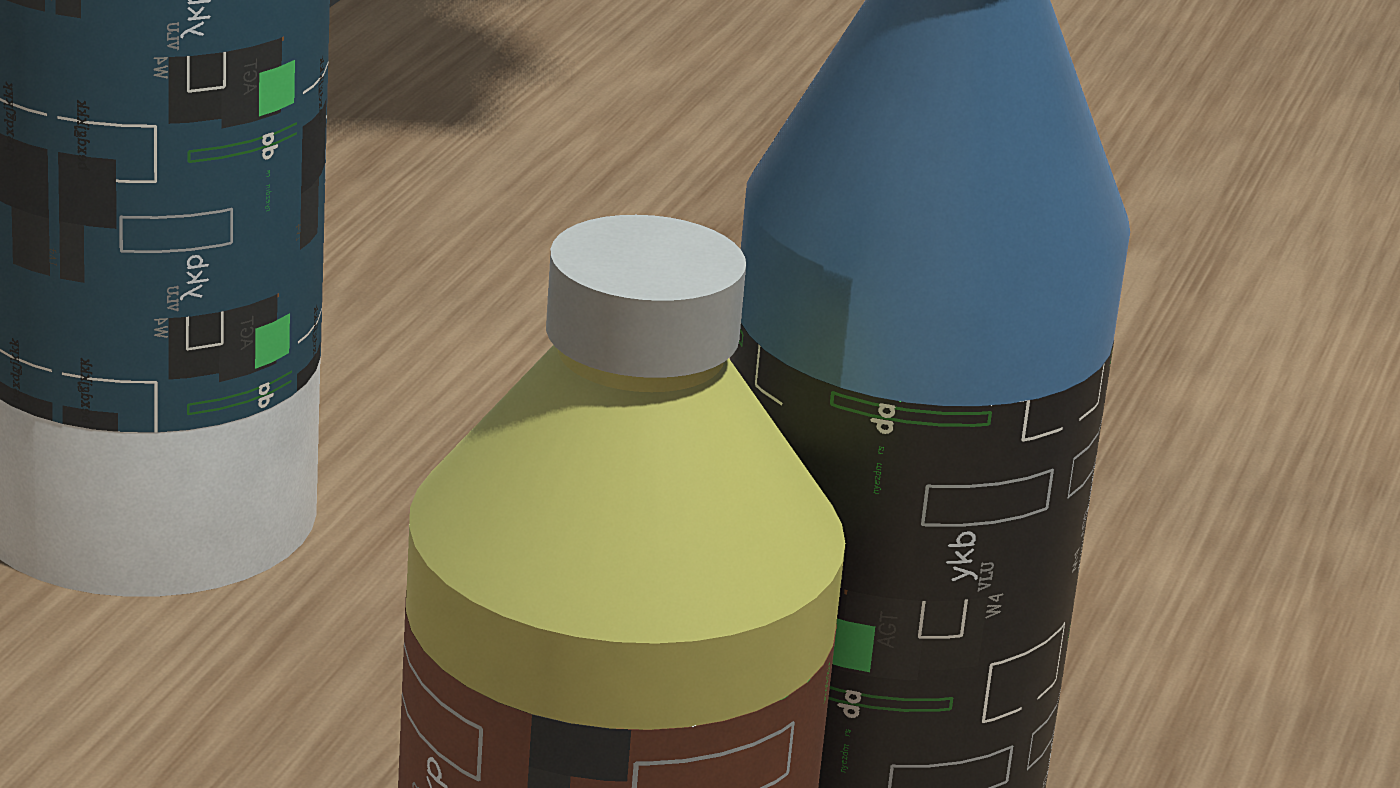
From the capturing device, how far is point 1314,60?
102.4 cm

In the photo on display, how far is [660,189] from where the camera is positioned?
0.900 m

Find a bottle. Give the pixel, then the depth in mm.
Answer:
[623,549], 492 mm

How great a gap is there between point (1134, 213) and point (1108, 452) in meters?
0.142

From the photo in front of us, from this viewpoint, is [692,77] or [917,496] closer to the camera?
[917,496]

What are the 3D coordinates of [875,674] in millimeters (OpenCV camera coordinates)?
(30, 48, 559)

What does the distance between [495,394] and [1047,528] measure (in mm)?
257

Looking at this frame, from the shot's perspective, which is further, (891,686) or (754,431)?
(891,686)

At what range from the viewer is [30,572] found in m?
0.698

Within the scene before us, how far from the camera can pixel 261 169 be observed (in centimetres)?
66.1

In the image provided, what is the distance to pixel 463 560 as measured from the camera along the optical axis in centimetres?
50.1

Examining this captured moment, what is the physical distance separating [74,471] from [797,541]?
22.8 cm

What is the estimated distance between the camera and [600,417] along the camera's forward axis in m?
0.496

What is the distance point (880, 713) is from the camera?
0.562m

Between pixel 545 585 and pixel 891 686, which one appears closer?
pixel 545 585

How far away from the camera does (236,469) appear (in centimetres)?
69.0

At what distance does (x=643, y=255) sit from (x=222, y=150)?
178 mm

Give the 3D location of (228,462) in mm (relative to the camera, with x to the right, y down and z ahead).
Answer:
(-99, 14, 688)
